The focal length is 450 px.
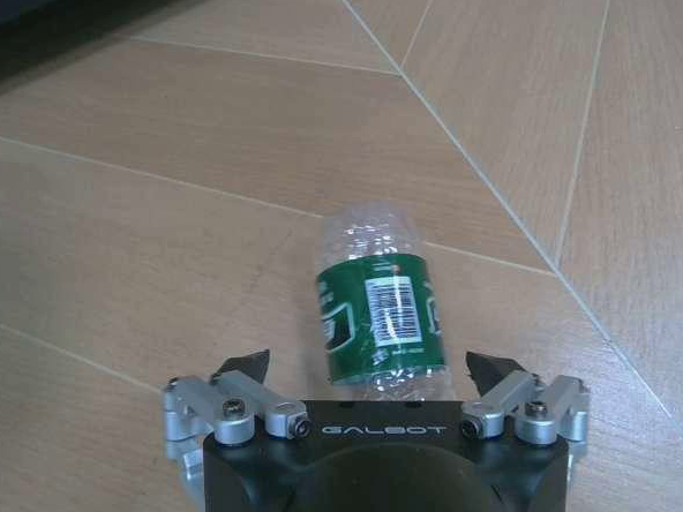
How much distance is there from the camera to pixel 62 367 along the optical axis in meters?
0.278

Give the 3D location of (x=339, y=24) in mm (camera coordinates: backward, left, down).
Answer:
(-382, 2, -196)

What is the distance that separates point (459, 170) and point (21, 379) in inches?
12.21

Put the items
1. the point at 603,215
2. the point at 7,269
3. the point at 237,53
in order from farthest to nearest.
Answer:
the point at 237,53 > the point at 7,269 > the point at 603,215

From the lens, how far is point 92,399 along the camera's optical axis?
26.6cm

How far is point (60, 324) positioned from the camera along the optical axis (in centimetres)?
29.2

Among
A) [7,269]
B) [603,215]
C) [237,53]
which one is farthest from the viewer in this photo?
[237,53]

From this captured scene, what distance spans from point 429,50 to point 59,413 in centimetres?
36.1

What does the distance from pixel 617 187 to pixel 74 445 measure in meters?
0.362

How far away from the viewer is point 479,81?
33.6 centimetres

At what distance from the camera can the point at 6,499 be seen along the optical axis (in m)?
0.248

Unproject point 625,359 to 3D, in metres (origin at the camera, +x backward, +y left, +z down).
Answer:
(-0.237, -0.152, 0.055)

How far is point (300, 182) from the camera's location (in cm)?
31.6

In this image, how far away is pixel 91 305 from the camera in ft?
0.969

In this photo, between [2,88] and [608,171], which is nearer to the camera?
[608,171]

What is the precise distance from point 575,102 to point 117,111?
354mm

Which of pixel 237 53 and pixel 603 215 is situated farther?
pixel 237 53

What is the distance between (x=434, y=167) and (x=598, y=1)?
20.7 centimetres

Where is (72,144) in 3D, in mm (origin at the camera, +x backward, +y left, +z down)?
(-362, 216, -89)

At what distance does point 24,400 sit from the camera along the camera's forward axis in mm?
272

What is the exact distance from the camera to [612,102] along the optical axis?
311mm

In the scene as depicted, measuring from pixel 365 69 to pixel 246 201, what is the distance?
0.473ft

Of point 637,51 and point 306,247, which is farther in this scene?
point 637,51
